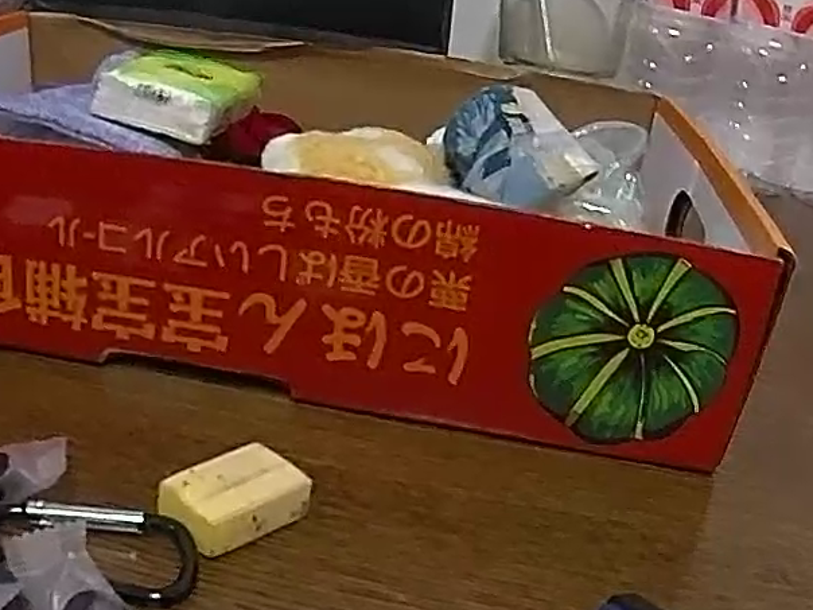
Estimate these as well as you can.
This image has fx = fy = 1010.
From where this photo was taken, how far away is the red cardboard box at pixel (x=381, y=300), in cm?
Approximately 27.4 cm.
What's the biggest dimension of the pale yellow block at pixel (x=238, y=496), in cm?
Approximately 3.3 cm.
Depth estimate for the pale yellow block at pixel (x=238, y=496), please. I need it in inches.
Approximately 9.2 in.
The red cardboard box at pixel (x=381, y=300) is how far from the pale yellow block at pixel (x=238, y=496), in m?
Approximately 0.073 m.
